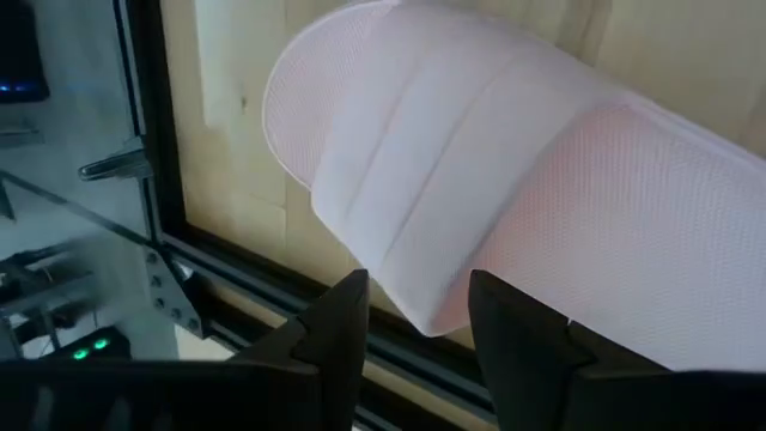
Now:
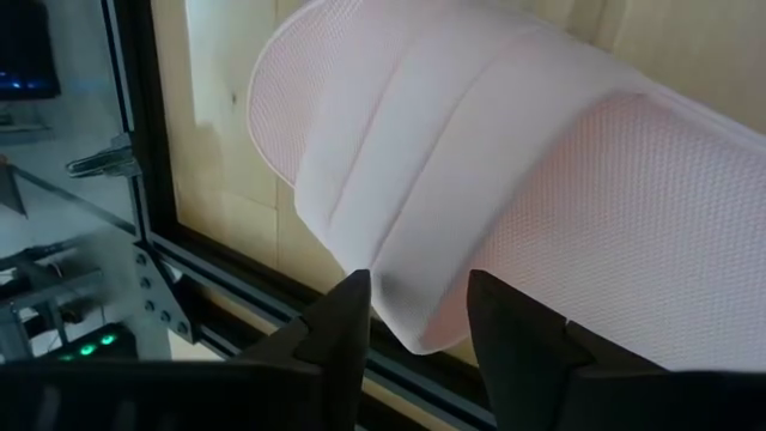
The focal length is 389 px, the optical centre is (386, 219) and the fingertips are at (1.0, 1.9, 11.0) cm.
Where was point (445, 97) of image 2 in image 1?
[452, 105]
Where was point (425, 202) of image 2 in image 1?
[436, 198]
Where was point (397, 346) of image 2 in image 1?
[405, 333]
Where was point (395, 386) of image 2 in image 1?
[398, 368]
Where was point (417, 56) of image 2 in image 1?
[431, 68]
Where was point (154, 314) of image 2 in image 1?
[164, 311]
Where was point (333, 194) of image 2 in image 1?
[350, 194]
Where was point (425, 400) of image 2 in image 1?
[425, 380]
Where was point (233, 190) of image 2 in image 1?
[242, 191]
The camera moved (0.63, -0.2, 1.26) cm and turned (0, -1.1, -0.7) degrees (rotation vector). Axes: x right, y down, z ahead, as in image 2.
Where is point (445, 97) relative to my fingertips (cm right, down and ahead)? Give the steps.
Match in image 1: (452, 105)
Lens distortion: small
With the camera's turn undone = (452, 105) rotated by (0, 1.1, 0.7) degrees = (461, 105)
Parallax in x = 461 - 445 = 16 px
Pixels from centre = 461 - 386 = 75 px
Depth = (focal length * move right - pixels from centre * move ahead) / parallax = (389 * 0.63 - 75 * 1.26) / 16 = (245.07 - 94.5) / 16 = 150.57 / 16 = 9.4 cm
Right of the camera = (x - centre x) * depth / focal length = (445 - 386) * 9.4 / 389 = 1.4 cm
Down from the camera = (y - centre y) * depth / focal length = (97 - 219) * 9.4 / 389 = -2.9 cm
From the fingertips = (right, down, depth) - fingertips = (1.4, -2.9, 9.4) - (1.0, 1.9, 11.0) = (0.4, -4.8, -1.6) cm
If I closed now, would that point be between the fingertips? no
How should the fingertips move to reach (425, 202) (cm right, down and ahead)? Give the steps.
Match in image 1: (436, 198)
Lens distortion: small
With the camera's turn undone = (436, 198) rotated by (0, 1.1, 0.7) degrees = (444, 199)
Parallax in x = 444 - 425 = 19 px
Pixels from centre = 444 - 386 = 58 px
Depth = (focal length * move right - pixels from centre * move ahead) / parallax = (389 * 0.63 - 58 * 1.26) / 19 = (245.07 - 73.08) / 19 = 171.99 / 19 = 9.1 cm
Right of the camera = (x - centre x) * depth / focal length = (425 - 386) * 9.1 / 389 = 0.9 cm
Down from the camera = (y - centre y) * depth / focal length = (202 - 219) * 9.1 / 389 = -0.4 cm
From the fingertips = (right, down, depth) - fingertips = (0.9, -0.4, 9.1) - (1.0, 1.9, 11.0) = (-0.1, -2.3, -1.9) cm
If I closed now, would that point be between the fingertips? no
